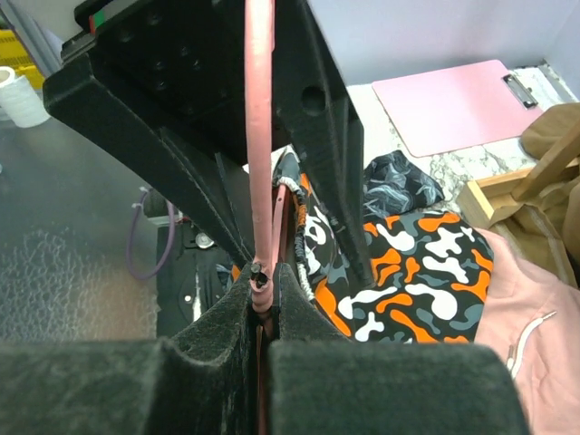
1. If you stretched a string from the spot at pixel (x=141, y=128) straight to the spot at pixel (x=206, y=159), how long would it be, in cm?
That's roughly 3.2 centimetres.
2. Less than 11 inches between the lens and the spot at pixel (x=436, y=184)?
nope
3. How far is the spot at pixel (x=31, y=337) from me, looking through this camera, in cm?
Looks like 55.4 centimetres.
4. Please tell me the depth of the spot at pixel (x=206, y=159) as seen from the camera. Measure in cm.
I'd estimate 15.5 centimetres.
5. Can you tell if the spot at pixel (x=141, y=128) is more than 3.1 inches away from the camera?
yep
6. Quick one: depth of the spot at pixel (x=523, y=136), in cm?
Around 75.3 centimetres.
